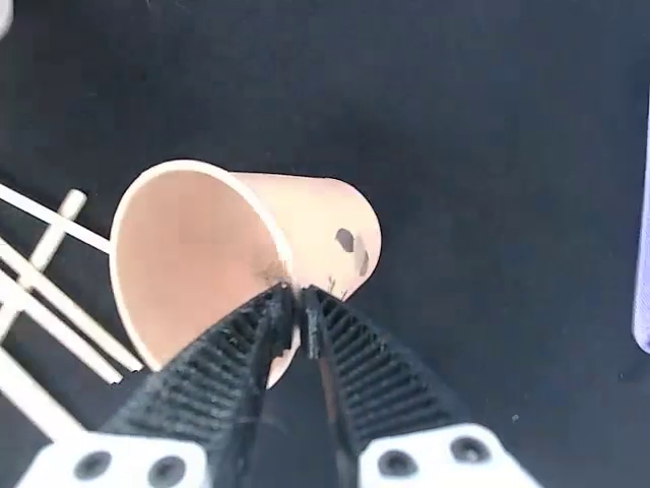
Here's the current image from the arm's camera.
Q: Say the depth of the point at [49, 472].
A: Approximately 71 millimeters
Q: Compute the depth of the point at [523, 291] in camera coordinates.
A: Approximately 284 millimeters
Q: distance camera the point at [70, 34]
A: Approximately 224 millimeters
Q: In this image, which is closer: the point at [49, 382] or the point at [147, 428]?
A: The point at [147, 428]
